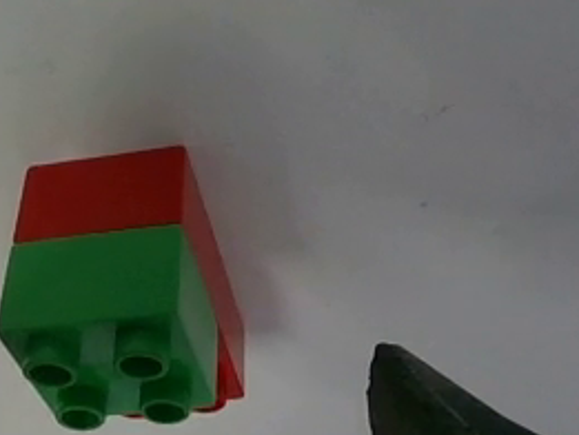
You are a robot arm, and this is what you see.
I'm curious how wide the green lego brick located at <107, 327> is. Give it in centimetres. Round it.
4
